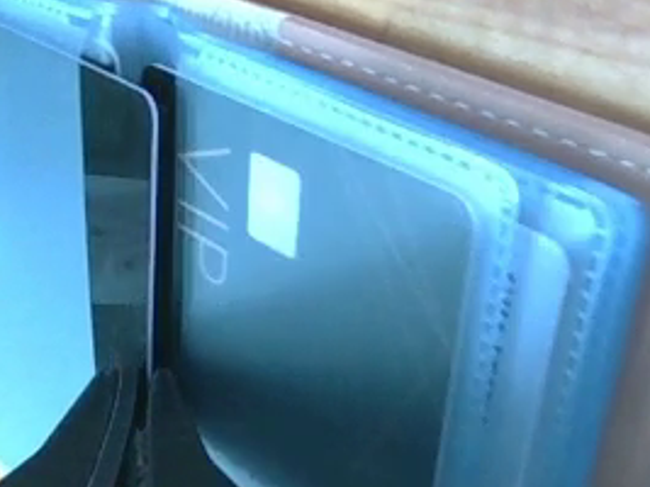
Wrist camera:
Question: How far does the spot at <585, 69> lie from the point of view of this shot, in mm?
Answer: 104

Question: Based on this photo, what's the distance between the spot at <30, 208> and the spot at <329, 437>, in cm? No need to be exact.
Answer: 7

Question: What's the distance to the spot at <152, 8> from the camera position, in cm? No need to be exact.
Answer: 14

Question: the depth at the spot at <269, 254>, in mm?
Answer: 136

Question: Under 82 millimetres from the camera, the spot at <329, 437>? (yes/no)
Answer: no

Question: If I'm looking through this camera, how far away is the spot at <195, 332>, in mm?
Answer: 152

